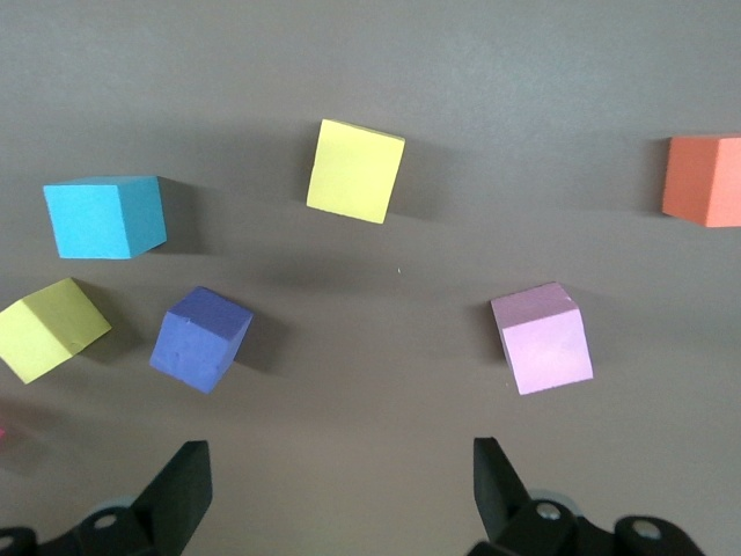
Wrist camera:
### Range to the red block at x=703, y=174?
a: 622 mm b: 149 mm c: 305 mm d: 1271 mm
c

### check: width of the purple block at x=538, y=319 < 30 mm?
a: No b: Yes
a

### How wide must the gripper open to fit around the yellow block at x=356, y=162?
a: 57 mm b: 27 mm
a

